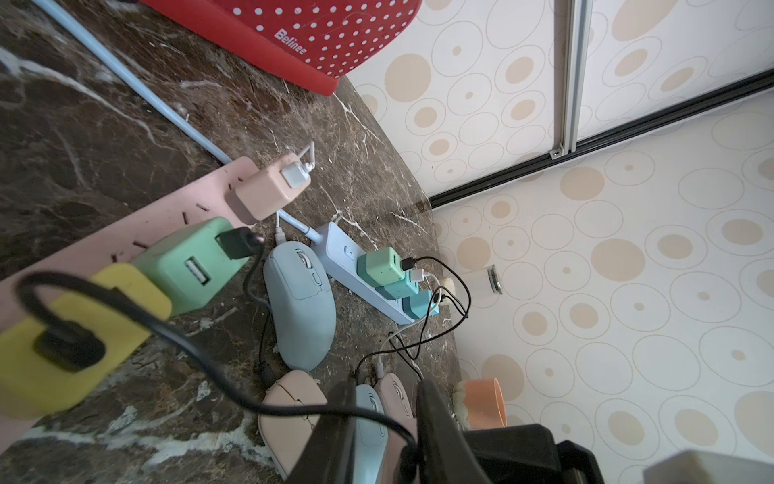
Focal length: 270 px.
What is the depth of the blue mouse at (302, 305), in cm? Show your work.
Real size: about 5.2 cm
Opposite edges: (272, 311), (333, 299)
Size in pixels = sqrt((333 - 272)^2 + (311 - 299)^2) = 62 px
Distance from the camera = focal length * real size / size in pixels = 270 * 5.2 / 62 = 22.6 cm
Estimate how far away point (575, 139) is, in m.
0.76
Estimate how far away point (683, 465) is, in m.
0.08
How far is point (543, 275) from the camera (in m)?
0.75
